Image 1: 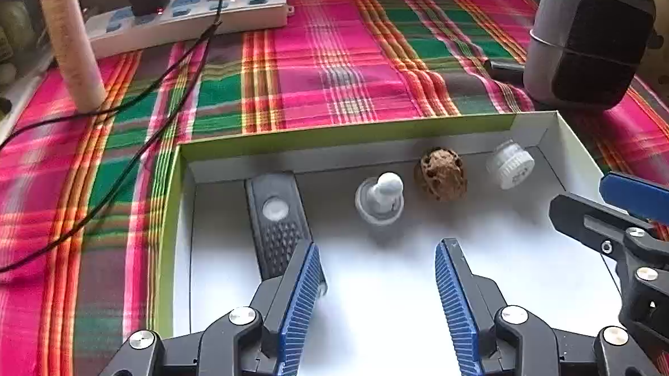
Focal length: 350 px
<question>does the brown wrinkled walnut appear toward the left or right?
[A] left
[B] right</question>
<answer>B</answer>
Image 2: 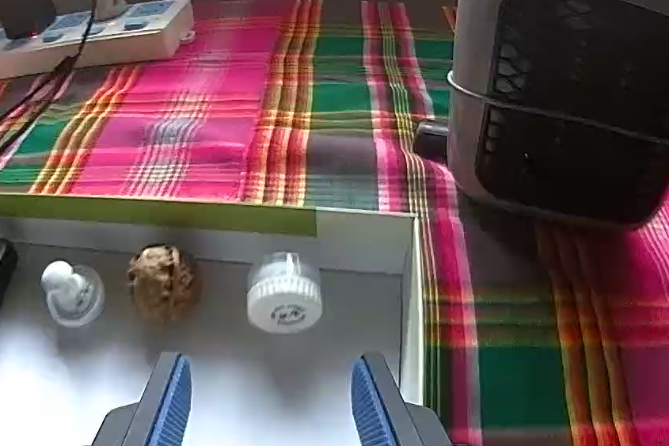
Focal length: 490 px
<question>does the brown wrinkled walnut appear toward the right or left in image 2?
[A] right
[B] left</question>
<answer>B</answer>
